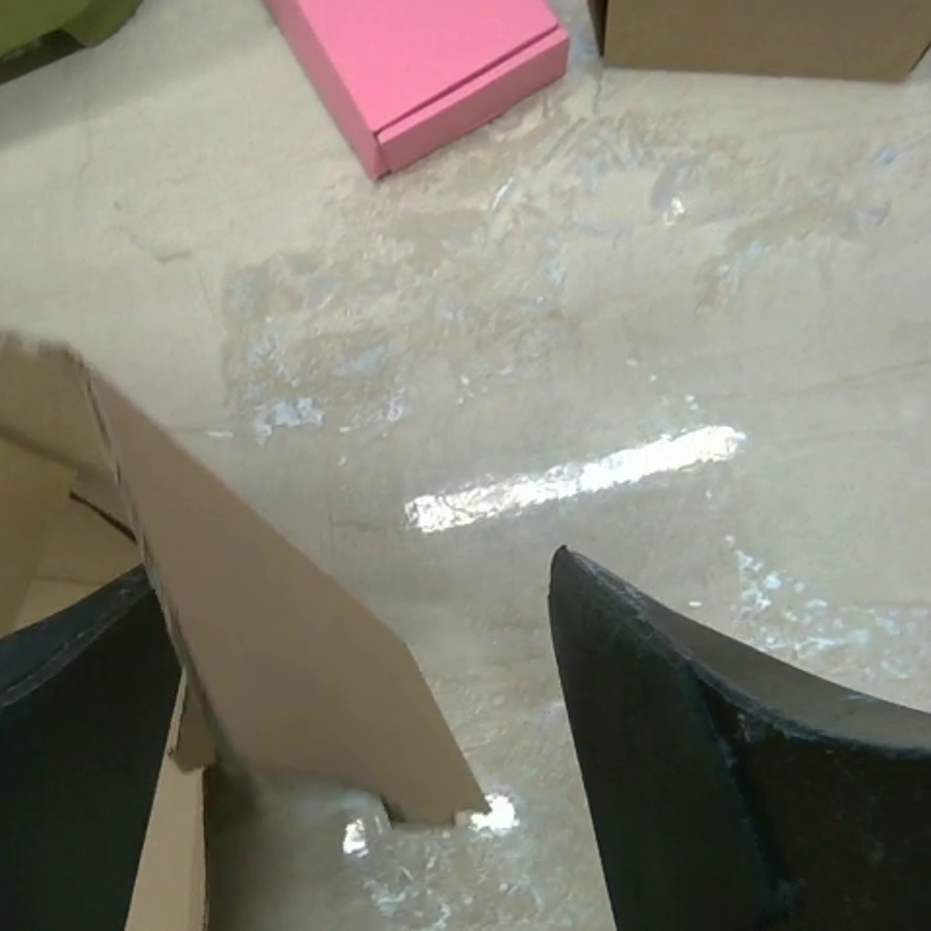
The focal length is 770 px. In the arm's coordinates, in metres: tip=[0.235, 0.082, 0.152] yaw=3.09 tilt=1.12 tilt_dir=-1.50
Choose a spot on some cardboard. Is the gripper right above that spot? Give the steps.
Cardboard: pixel (875, 39)
Spot straight below the gripper: (466, 608)
Gap right in the image ≈ 0.152 m
Gap up in the image ≈ 0.188 m
Image right, in the arm's axes = (cos(yaw), sin(yaw)) = (cos(3.09), sin(3.09)) = (-0.999, 0.052)
Image up, in the arm's axes = (-sin(yaw), cos(yaw)) = (-0.052, -0.999)
Move = gap right × image right + gap up × image up = 0.152 × (-0.999, 0.052) + 0.188 × (-0.052, -0.999) = (-0.162, -0.180) m
Goal = tip + move = (0.235, 0.082) + (-0.162, -0.180) = (0.073, -0.098) m
Length of the move = √((-0.162)² + (-0.180)²) = 0.242 m
Lined up (within 0.02 m)? 0.242 ≥ 0.02, so no
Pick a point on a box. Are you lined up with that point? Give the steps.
Box: pixel (406, 72)
Spot straight below the gripper: (466, 608)
Gap right in the image ≈ -0.010 m
Gap up in the image ≈ 0.203 m
Image right, in the arm's axes = (cos(yaw), sin(yaw)) = (cos(3.09), sin(3.09)) = (-0.999, 0.052)
Image up, in the arm's axes = (-sin(yaw), cos(yaw)) = (-0.052, -0.999)
Move = gap right × image right + gap up × image up = -0.010 × (-0.999, 0.052) + 0.203 × (-0.052, -0.999) = (-0.001, -0.203) m
Goal = tip + move = (0.235, 0.082) + (-0.001, -0.203) = (0.234, -0.121) m
Length of the move = √((-0.001)² + (-0.203)²) = 0.203 m
Lined up (within 0.02 m)? 0.203 ≥ 0.02, so no
